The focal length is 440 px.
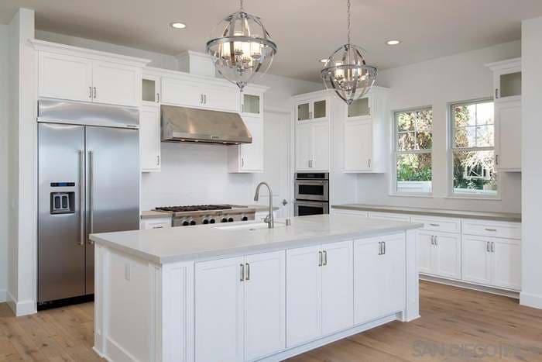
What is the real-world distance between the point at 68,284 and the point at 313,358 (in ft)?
8.40

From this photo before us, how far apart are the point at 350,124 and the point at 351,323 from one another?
3502mm

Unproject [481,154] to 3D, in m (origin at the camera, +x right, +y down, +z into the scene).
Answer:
(2.62, -0.33, 5.44)

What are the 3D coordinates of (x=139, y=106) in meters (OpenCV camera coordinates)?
(-1.39, -0.79, 4.64)

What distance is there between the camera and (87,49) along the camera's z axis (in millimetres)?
4262

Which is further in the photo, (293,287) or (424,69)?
(424,69)

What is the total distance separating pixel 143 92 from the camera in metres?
4.93

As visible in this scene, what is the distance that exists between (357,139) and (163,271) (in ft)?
14.4

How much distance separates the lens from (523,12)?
4.09 metres

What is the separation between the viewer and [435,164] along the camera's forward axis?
18.9 feet

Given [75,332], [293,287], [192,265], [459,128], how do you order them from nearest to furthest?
[192,265] < [293,287] < [75,332] < [459,128]

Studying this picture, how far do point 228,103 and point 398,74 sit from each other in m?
2.48

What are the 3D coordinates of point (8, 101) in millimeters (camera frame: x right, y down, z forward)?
(-2659, -807, 4418)

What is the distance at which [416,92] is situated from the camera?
5984 millimetres

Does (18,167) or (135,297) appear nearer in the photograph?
(135,297)

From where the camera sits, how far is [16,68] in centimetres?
412

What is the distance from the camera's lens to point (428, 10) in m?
4.07

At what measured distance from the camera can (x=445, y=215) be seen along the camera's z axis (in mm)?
5012

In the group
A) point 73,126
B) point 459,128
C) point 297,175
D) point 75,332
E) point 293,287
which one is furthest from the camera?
point 297,175

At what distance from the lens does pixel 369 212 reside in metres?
5.88

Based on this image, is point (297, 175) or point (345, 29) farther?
point (297, 175)

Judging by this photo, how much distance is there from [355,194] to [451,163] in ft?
5.05

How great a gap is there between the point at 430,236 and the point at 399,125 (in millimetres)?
1841
